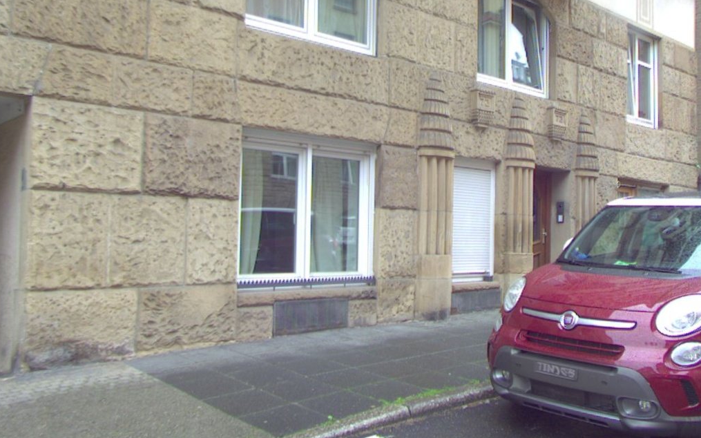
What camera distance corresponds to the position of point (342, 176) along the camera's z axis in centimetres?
904

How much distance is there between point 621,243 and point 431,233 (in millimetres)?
2911

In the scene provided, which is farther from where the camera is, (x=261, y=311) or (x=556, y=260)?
(x=261, y=311)

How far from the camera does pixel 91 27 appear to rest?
6179mm

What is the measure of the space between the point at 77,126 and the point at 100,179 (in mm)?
486

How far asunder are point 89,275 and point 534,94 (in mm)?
7234

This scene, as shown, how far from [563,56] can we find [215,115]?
655 centimetres

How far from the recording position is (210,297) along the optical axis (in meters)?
6.98

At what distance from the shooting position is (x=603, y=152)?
470 inches

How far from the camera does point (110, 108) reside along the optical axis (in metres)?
6.26

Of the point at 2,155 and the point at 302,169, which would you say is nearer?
the point at 2,155

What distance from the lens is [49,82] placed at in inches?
233

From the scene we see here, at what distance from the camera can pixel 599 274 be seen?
186 inches

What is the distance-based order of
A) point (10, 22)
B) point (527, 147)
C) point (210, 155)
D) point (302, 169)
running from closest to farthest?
point (10, 22) < point (210, 155) < point (302, 169) < point (527, 147)

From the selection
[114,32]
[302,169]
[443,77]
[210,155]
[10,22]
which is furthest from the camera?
[443,77]

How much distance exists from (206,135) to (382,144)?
96.5 inches

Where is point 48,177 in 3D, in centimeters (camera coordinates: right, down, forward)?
(-261, -35, 593)

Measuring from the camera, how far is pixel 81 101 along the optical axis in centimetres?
612

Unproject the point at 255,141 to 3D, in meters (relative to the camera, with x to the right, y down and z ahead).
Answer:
(-1.05, -0.83, 7.60)

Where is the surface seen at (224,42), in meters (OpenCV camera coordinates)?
(-1.31, -1.75, 7.06)

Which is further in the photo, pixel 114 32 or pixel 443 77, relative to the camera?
pixel 443 77

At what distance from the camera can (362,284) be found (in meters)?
8.36

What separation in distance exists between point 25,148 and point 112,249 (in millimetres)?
1140
